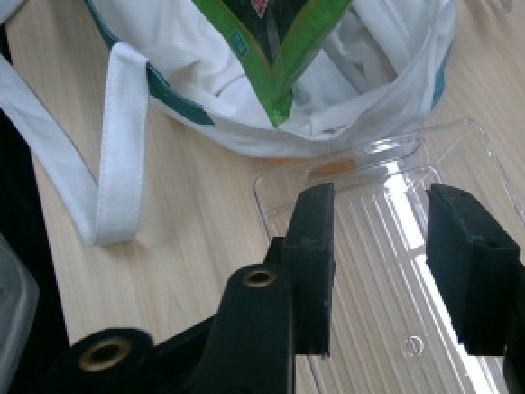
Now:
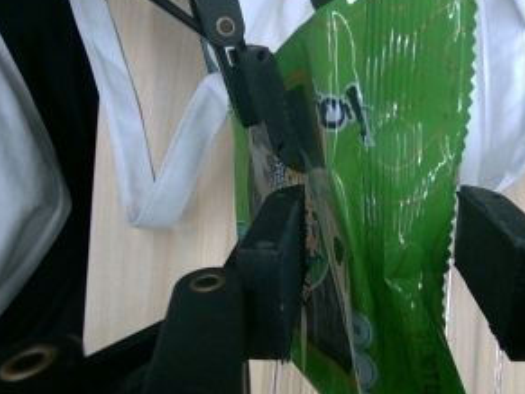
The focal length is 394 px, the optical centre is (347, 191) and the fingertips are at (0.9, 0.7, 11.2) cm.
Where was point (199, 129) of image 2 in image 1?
[126, 106]
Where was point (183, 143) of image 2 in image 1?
[114, 124]
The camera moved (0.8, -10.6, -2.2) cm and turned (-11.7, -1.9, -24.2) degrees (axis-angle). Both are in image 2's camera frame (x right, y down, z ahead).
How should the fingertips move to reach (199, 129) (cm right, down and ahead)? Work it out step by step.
Same point in image 1: (126, 106)
Lens distortion: small
Corrected for the turn = (126, 106) rotated by (11.7, 1.9, 24.2) degrees = (199, -69)
Disparity in y = -69 - 129 = -198 px
Pixels from centre = -69 - 191 = -260 px
Depth = (focal length * move down - pixels from centre * move ahead) / disparity = (394 * (-10.6) - (-260) * (-2.2)) / (-198) = (-4176.4 - 572) / (-198) = -4748.4 / (-198) = 24.0 cm
Right of the camera = (x - centre x) * depth / focal length = (199 - 347) * 24.0 / 394 = -9.0 cm
Down from the camera = (y - centre y) * depth / focal length = (129 - 191) * 24.0 / 394 = -3.8 cm
Offset = (right, down, depth) - fingertips = (-9.0, -3.8, 24.0) - (0.9, 0.7, 11.2) = (-9.9, -4.5, 12.8) cm
Is that point where the fingertips would close? no
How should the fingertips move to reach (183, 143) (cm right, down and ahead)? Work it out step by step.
Same point in image 1: (114, 124)
Lens distortion: small
Corrected for the turn = (114, 124) rotated by (11.7, 1.9, 24.2) degrees = (181, -54)
Disparity in y = -54 - 143 = -197 px
Pixels from centre = -54 - 191 = -245 px
Depth = (focal length * move down - pixels from centre * move ahead) / disparity = (394 * (-10.6) - (-245) * (-2.2)) / (-197) = (-4176.4 - 539) / (-197) = -4715.4 / (-197) = 23.9 cm
Right of the camera = (x - centre x) * depth / focal length = (183 - 347) * 23.9 / 394 = -9.9 cm
Down from the camera = (y - centre y) * depth / focal length = (143 - 191) * 23.9 / 394 = -2.9 cm
Offset = (right, down, depth) - fingertips = (-9.9, -2.9, 23.9) - (0.9, 0.7, 11.2) = (-10.8, -3.6, 12.7) cm
Is that point where the fingertips would close? no
